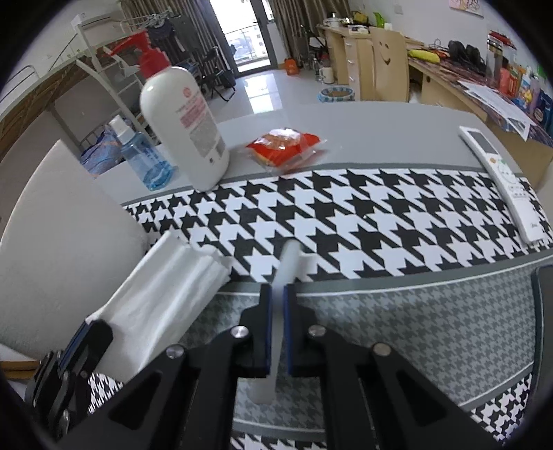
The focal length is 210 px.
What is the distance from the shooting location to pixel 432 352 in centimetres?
10.2

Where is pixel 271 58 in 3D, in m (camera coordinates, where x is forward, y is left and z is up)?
(2.557, 0.098, 2.886)

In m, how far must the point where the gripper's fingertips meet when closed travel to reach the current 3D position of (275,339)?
0.03

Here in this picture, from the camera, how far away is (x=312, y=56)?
6.781 feet

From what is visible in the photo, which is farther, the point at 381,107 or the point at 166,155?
the point at 166,155

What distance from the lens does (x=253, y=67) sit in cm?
273.1

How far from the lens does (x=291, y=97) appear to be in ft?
6.28

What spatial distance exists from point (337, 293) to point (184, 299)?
10.6 cm

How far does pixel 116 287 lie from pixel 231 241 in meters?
0.13

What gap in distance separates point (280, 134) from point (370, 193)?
119 mm

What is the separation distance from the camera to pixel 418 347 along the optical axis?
4.26 inches

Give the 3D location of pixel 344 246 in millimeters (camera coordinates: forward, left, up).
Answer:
(162, -53, -9)

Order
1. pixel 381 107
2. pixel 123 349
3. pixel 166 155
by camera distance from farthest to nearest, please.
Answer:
1. pixel 166 155
2. pixel 381 107
3. pixel 123 349

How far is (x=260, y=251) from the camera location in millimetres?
178

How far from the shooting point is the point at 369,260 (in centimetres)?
15.1

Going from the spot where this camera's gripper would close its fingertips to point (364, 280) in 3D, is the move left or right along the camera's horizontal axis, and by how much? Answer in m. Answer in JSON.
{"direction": "right", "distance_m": 0.063}

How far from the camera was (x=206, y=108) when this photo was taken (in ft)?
0.63

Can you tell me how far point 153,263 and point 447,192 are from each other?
0.26m

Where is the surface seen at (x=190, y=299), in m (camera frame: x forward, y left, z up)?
(0.127, 0.057, -0.042)

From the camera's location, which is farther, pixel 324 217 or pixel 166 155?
pixel 166 155

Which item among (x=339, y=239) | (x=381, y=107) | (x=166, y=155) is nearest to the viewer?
(x=339, y=239)

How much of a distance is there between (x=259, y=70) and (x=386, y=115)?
363.1 centimetres

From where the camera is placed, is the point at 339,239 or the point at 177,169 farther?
the point at 177,169

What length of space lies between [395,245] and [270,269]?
0.10 meters

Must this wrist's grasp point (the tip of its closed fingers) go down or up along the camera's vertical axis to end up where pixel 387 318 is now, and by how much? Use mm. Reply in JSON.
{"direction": "down", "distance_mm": 22}

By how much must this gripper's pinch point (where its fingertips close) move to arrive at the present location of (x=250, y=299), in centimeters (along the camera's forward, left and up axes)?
(2.9, 2.2, -1.3)

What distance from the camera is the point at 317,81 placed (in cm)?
205.3
